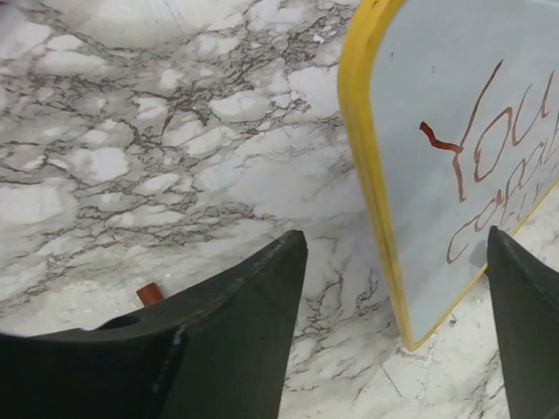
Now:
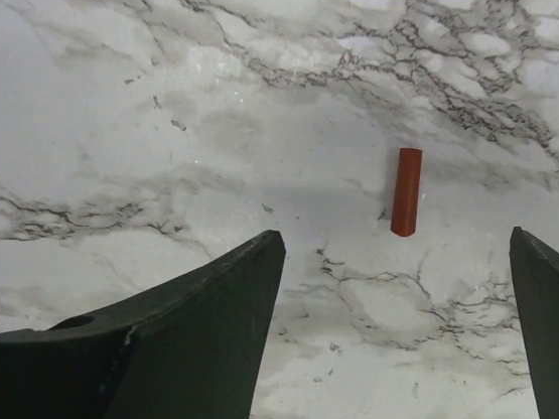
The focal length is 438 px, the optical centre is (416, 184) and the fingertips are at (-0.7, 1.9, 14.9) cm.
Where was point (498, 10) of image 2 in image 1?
[150, 158]
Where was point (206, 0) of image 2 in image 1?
out of view
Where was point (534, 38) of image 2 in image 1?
[191, 158]
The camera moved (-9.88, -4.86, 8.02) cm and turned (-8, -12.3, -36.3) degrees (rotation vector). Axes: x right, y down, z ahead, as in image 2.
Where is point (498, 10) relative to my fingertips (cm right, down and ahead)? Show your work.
Same point in image 1: (150, 158)
Lens distortion: small
Without the rotation = (150, 158) rotated by (8, 12.3, 36.3) degrees = (332, -14)
Shift in x = 332 - 498 = -166 px
Pixels from centre = 332 - 416 = -84 px
Depth = (focal length * move right - pixels from centre * move ahead) / shift = (438 * (-9.88) - (-84) * 8.02) / (-166) = (-4327.44 - (-673.68)) / (-166) = -3653.76 / (-166) = 22.0 cm
Right of the camera = (x - centre x) * depth / focal length = (498 - 416) * 22.0 / 438 = 4.1 cm
Down from the camera = (y - centre y) * depth / focal length = (10 - 184) * 22.0 / 438 = -8.7 cm
From the fingertips = (right, down, depth) - fingertips = (4.1, -8.7, 22.0) - (-0.7, 1.9, 14.9) = (4.8, -10.6, 7.1) cm
Between the fingers? no
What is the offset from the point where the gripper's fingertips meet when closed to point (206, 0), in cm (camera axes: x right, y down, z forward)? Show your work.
Same point in image 1: out of view, so can't triangulate
Depth ~ 18.7 cm
Right of the camera = (x - centre x) * depth / focal length = (206 - 416) * 18.7 / 438 = -9.0 cm
Down from the camera = (y - centre y) * depth / focal length = (0 - 184) * 18.7 / 438 = -7.9 cm
From the fingertips = (right, down, depth) - fingertips = (-9.0, -7.9, 18.7) - (-0.7, 1.9, 14.9) = (-8.3, -9.8, 3.8) cm
Between the fingers? no
